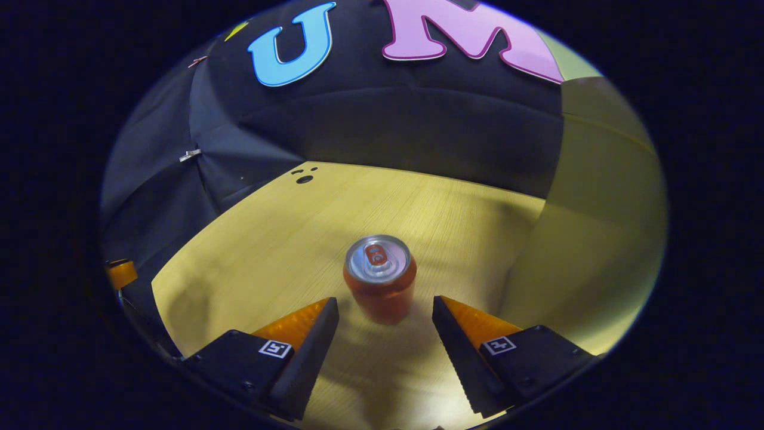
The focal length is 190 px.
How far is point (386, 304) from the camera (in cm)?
15.0
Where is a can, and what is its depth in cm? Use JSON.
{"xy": [380, 264], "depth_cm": 14.6}
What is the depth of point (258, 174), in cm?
65.6
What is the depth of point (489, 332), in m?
0.080
